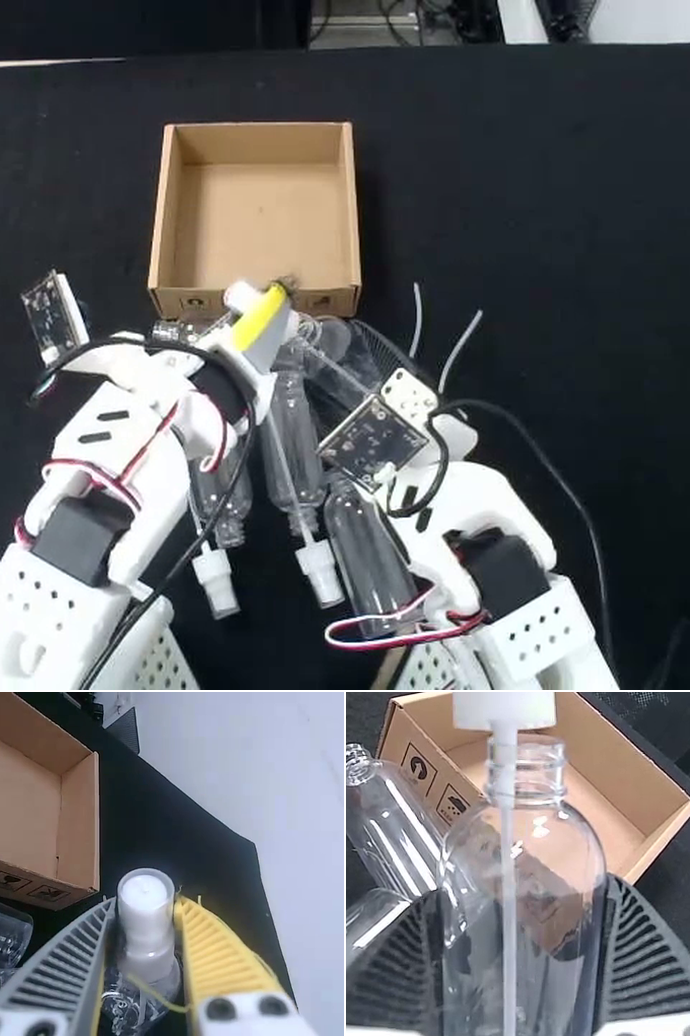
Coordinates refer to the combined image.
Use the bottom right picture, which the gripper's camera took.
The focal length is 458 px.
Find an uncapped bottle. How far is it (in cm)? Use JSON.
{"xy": [377, 809], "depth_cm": 22.5}
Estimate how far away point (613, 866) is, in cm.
32.6
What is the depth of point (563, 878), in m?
0.107
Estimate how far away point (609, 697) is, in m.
0.669
